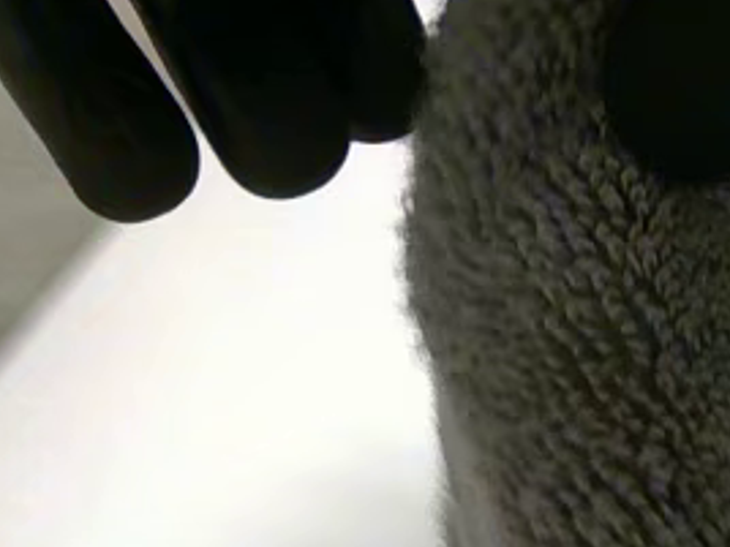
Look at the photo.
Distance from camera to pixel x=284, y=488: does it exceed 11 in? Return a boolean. true
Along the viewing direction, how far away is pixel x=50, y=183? 636 mm
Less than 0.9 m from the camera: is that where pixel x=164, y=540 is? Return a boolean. true
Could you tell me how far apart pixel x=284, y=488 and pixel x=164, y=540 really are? 51 mm
